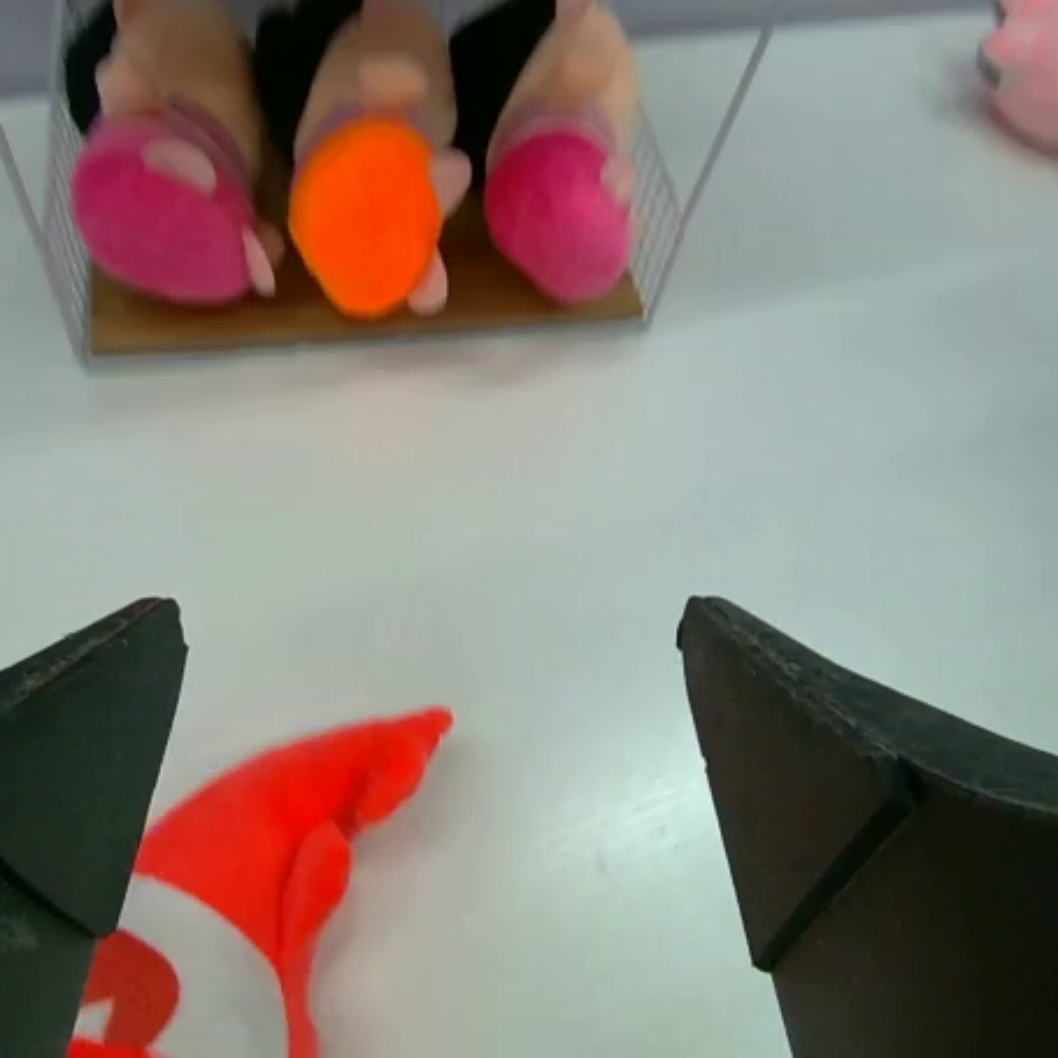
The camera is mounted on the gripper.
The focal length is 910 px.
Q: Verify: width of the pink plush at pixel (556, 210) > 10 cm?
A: No
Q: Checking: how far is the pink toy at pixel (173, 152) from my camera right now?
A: Around 37.5 cm
